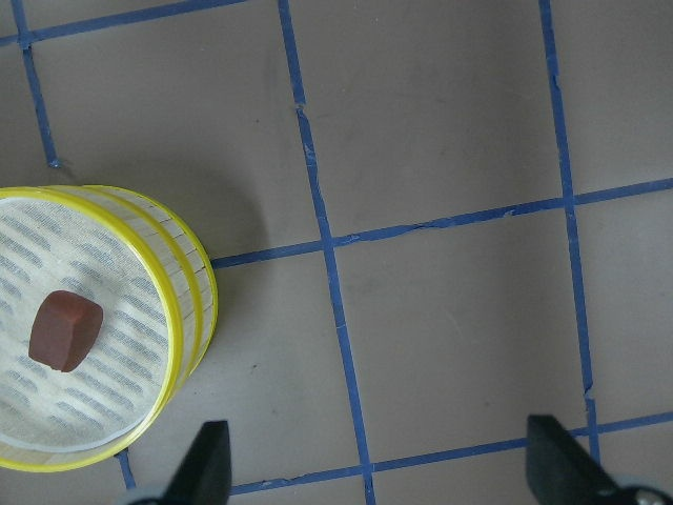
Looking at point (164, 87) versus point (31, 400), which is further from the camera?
point (164, 87)

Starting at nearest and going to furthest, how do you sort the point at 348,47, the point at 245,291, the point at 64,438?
the point at 64,438 → the point at 348,47 → the point at 245,291

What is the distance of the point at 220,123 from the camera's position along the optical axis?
0.461m

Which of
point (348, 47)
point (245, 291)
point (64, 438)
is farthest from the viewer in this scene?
point (245, 291)

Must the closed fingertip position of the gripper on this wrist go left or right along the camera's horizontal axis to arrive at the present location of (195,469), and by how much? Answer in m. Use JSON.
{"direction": "left", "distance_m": 0.046}

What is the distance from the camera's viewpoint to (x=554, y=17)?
448 millimetres

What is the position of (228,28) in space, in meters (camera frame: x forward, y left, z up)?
(0.449, 0.101, 0.206)

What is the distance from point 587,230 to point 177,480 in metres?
0.461

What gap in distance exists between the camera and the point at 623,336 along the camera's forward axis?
0.489m

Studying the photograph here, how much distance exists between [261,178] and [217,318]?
14.4 cm

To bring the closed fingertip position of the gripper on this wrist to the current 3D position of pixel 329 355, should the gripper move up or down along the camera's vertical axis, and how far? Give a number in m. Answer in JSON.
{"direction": "down", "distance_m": 0.045}

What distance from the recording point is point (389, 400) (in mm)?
497

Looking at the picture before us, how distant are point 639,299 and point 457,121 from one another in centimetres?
25.3

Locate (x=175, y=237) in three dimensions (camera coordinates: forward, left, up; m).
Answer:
(0.424, 0.142, 0.013)

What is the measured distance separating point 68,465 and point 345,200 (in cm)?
31.7

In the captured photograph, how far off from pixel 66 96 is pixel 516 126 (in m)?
0.424

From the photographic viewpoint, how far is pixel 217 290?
18.82 inches

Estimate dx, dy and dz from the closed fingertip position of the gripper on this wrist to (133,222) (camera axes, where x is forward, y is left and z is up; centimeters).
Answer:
(21.4, 16.9, 8.1)

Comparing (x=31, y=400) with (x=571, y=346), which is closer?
(x=31, y=400)

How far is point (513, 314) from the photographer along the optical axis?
1.588ft

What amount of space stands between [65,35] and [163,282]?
10.64 inches

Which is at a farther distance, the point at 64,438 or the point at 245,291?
the point at 245,291

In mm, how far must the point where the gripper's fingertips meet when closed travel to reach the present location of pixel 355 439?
368

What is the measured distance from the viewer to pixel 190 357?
0.407m

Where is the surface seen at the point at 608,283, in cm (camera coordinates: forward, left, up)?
(48.1, -26.5, -3.1)

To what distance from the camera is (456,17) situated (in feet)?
1.469

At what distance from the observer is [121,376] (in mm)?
404
